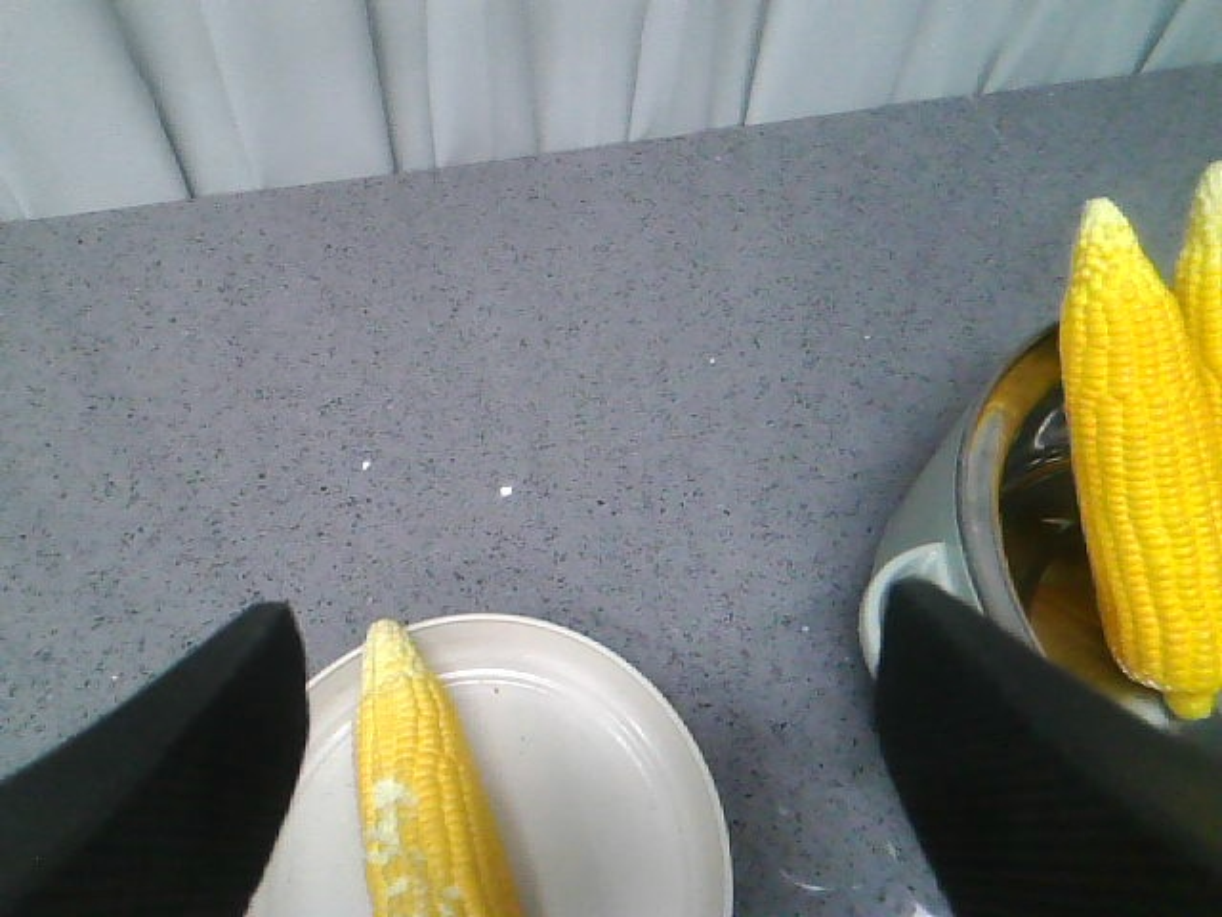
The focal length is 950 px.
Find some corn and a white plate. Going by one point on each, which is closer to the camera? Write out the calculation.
Corn: pixel (434, 854), depth ≈ 33.4 cm
White plate: pixel (596, 774), depth ≈ 39.0 cm
Depths: 33.4 < 39.0
Closer: corn
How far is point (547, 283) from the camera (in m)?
0.564
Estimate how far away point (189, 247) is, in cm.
57.5
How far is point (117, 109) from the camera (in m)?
0.545
